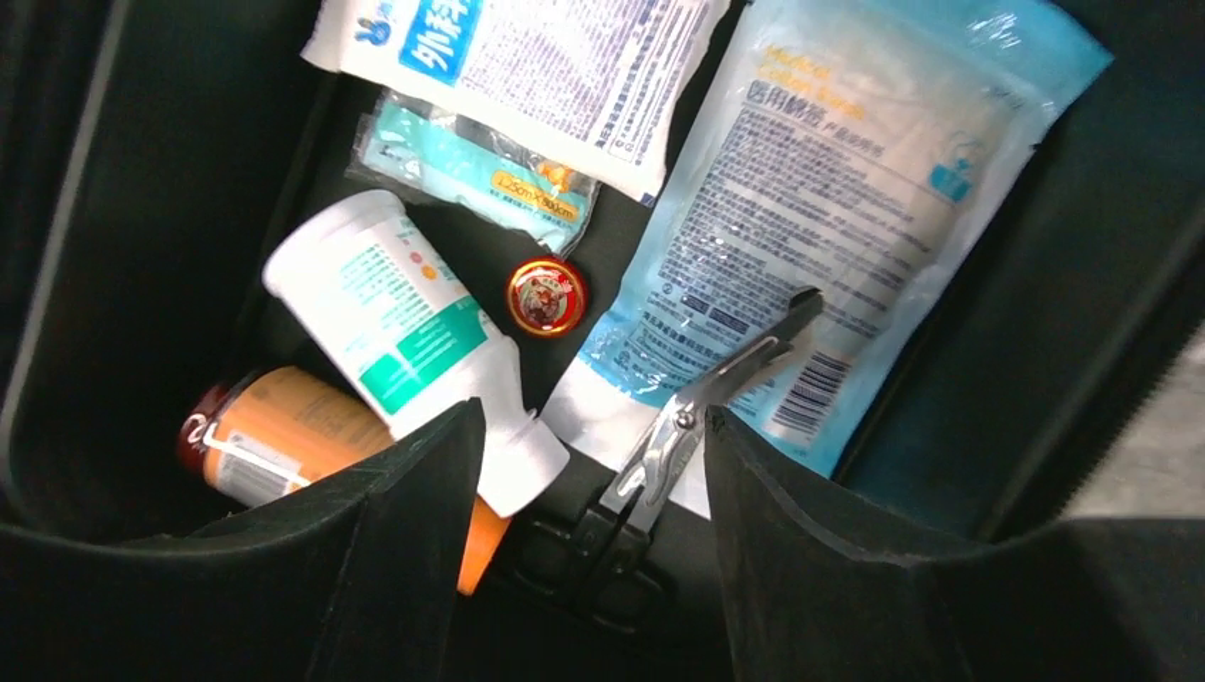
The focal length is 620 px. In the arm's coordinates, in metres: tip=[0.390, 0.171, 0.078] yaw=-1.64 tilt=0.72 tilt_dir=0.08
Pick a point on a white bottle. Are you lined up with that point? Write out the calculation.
White bottle: pixel (374, 294)
Going straight down, the gripper lands at: (615, 374)
Error right in the picture: about -0.062 m
Error up in the picture: about 0.028 m
Picture right, in the arm's axes = (cos(yaw), sin(yaw)) = (cos(-1.64), sin(-1.64)) = (-0.069, -0.998)
Picture up, in the arm's axes = (-sin(yaw), cos(yaw)) = (0.998, -0.069)
Move = error right * picture right + error up * picture up = -0.062 * (-0.069, -0.998) + 0.028 * (0.998, -0.069) = (0.032, 0.060) m
Goal = tip + move = (0.390, 0.171) + (0.032, 0.060) = (0.422, 0.231) m
Length of the move = sqrt(0.032^2 + 0.060^2) = 0.068 m
Lined up (within 0.02 m)? 0.068 >= 0.02, so no
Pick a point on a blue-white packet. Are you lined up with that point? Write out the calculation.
Blue-white packet: pixel (884, 103)
Going straight down, the gripper lands at: (615, 374)
Error right in the picture: about 0.076 m
Error up in the picture: about 0.080 m
Picture right, in the arm's axes = (cos(yaw), sin(yaw)) = (cos(-1.64), sin(-1.64)) = (-0.069, -0.998)
Picture up, in the arm's axes = (-sin(yaw), cos(yaw)) = (0.998, -0.069)
Move = error right * picture right + error up * picture up = 0.076 * (-0.069, -0.998) + 0.080 * (0.998, -0.069) = (0.075, -0.081) m
Goal = tip + move = (0.390, 0.171) + (0.075, -0.081) = (0.465, 0.090) m
Length of the move = sqrt(0.075^2 + (-0.081)^2) = 0.110 m
Lined up (within 0.02 m)? 0.110 >= 0.02, so no
